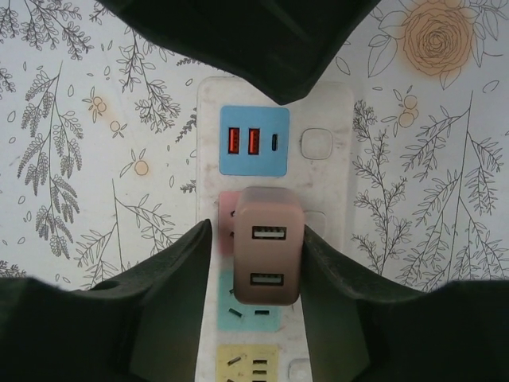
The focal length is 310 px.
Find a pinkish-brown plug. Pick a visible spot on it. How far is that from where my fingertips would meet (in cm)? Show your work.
Where the fingertips would meet: pixel (252, 230), depth ≈ 14.9 cm
Pinkish-brown plug: pixel (269, 247), depth ≈ 11.5 cm
Ahead = object depth - fingertip depth = 11.5 - 14.9 = -3.4 cm
Right of the fingertips ≈ 0.7 cm
Down from the fingertips ≈ 0.2 cm
Total distance = sqrt(ahead^2 + right^2 + down^2) = sqrt((-3.4)^2 + 0.7^2 + 0.2^2) = 3.5 cm
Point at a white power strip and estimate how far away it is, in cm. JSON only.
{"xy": [334, 143], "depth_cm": 15.6}
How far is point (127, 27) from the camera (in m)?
0.17
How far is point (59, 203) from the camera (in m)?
0.18
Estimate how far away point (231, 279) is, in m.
0.16
